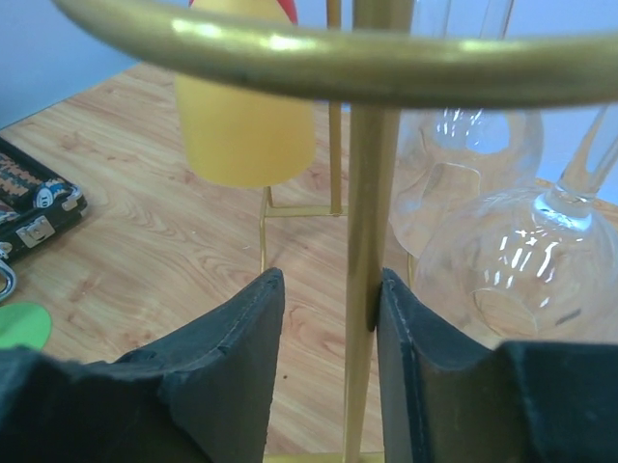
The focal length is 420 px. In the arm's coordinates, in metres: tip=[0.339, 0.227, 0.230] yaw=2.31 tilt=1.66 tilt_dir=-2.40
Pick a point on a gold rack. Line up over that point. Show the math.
Gold rack: pixel (365, 242)
Where the gripper would land: (324, 461)
Gap right in the image ≈ 0.012 m
Gap up in the image ≈ -0.018 m (measured in the arm's xy plane; from this camera angle, the point appears above the landing spot)
Image right, in the arm's axes = (cos(yaw), sin(yaw)) = (cos(2.31), sin(2.31)) = (-0.674, 0.739)
Image up, in the arm's axes = (-sin(yaw), cos(yaw)) = (-0.739, -0.674)
Move = gap right × image right + gap up × image up = 0.012 × (-0.674, 0.739) + (-0.018) × (-0.739, -0.674) = (0.005, 0.021) m
New position = tip + move = (0.339, 0.227) + (0.005, 0.021) = (0.344, 0.248) m
Length of the move = √(0.005² + 0.021²) = 0.022 m
Lined up to begin with (within 0.02 m)? 0.022 ≥ 0.02, so no
